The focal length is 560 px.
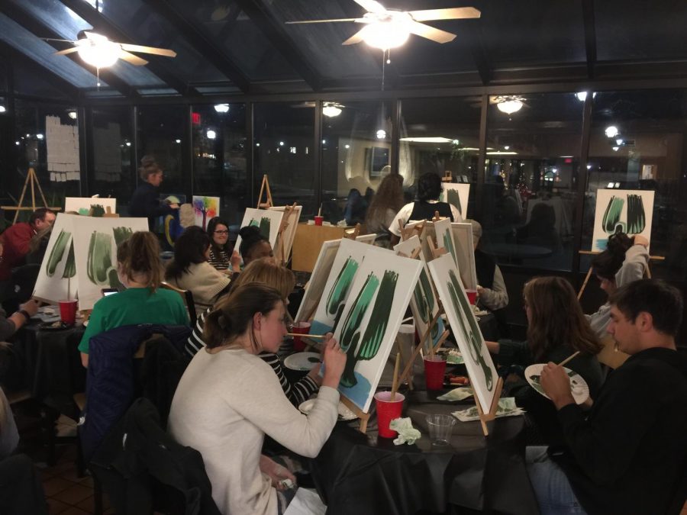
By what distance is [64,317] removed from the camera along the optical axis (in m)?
3.16

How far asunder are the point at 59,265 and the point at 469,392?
9.32ft

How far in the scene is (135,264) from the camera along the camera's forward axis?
2.81 metres

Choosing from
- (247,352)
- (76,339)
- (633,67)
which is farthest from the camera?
(633,67)

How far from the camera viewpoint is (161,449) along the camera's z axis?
5.06 feet

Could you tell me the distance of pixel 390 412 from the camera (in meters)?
1.81

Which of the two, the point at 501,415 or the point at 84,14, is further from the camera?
the point at 84,14

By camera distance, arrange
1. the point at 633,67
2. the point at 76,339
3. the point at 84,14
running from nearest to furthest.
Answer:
the point at 76,339, the point at 633,67, the point at 84,14

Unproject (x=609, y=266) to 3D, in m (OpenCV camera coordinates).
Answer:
(1.64, 0.06, 3.46)

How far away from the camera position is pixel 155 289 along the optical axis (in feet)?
9.33

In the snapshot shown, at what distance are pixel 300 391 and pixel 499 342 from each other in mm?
1157

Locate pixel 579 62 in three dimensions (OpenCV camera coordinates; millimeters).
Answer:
(2260, -1862, 5359)

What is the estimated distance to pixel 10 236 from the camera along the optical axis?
467 centimetres

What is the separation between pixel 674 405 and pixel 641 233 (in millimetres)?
4025

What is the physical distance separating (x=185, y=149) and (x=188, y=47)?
1.43 m

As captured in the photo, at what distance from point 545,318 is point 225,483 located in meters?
1.41

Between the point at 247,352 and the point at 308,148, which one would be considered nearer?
the point at 247,352

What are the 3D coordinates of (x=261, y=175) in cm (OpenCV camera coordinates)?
(-107, -107, 730)

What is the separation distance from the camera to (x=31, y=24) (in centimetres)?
668

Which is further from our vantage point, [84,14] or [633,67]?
[84,14]

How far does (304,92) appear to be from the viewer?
677 cm

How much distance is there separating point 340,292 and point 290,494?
92 cm

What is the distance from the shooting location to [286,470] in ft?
6.48
